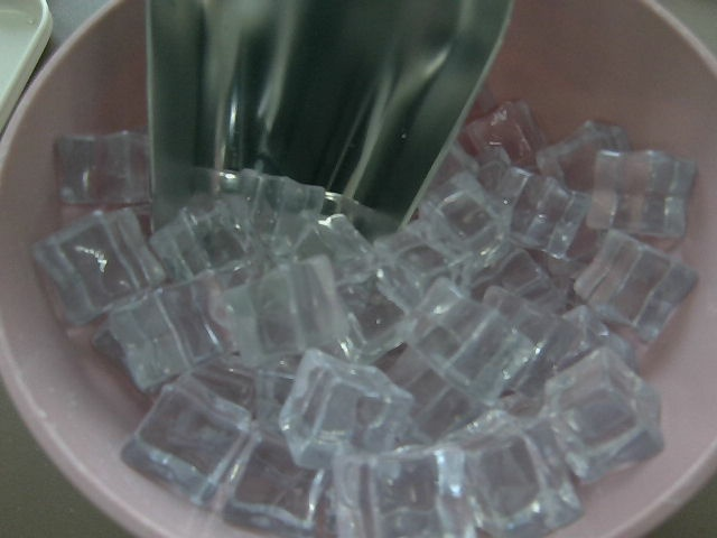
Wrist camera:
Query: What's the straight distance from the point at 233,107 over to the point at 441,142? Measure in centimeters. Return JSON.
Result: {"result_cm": 7.1}
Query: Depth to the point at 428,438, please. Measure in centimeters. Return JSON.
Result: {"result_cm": 13.0}
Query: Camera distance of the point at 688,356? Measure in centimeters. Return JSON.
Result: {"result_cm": 15.8}
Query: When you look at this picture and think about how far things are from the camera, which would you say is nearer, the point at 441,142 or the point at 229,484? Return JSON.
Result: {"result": "point at 229,484"}
